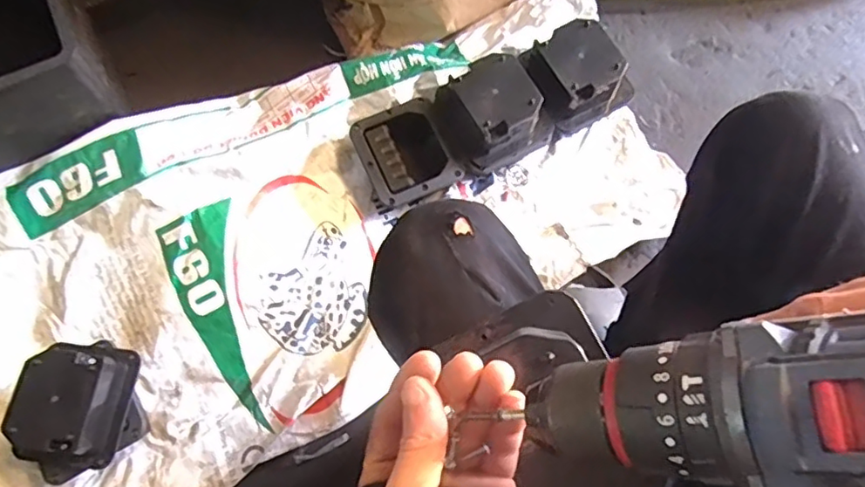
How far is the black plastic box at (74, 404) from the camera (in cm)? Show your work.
Edge pixels: (0, 427), (148, 427)
Actual size ≈ 18.7 cm
Apparent size = 148 − 0 = 148 px
Focal length ≈ 580 px
Distance from the camera = focal length × actual size ÷ apparent size = 580 × 18.7 ÷ 148 = 73.3 cm
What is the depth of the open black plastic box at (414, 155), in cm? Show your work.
Edge pixels: (387, 109), (423, 199)
Actual size ≈ 14.3 cm
Apparent size = √((423 − 387)² + (199 − 109)²) = 97 px
Distance from the camera = focal length × actual size ÷ apparent size = 580 × 14.3 ÷ 97 = 85.5 cm
